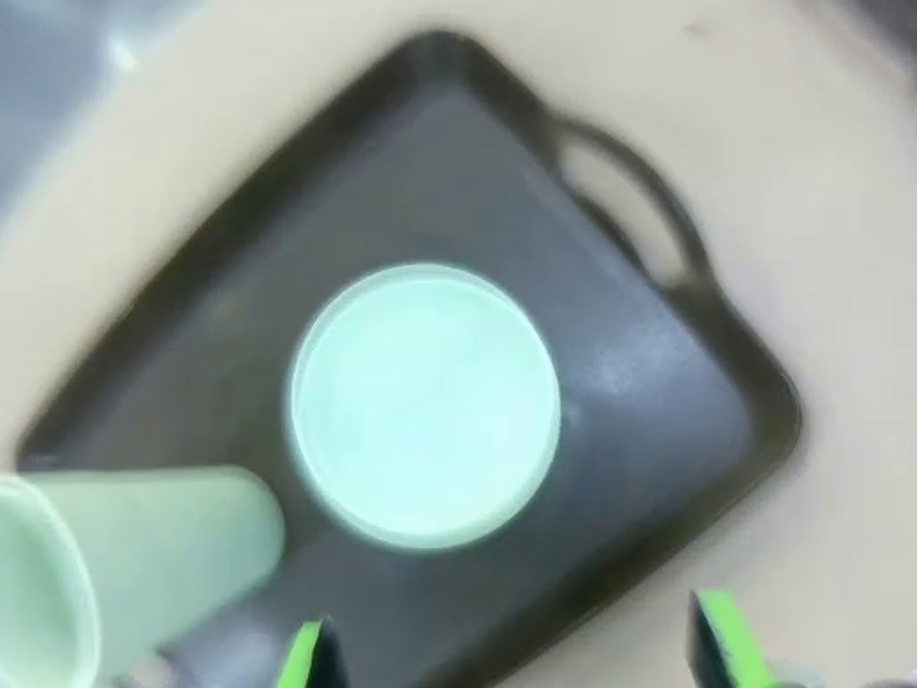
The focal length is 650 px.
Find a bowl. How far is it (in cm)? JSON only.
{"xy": [425, 405], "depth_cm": 26.9}
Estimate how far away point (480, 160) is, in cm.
31.4
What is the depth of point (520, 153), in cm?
31.0
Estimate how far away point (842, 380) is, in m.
0.285
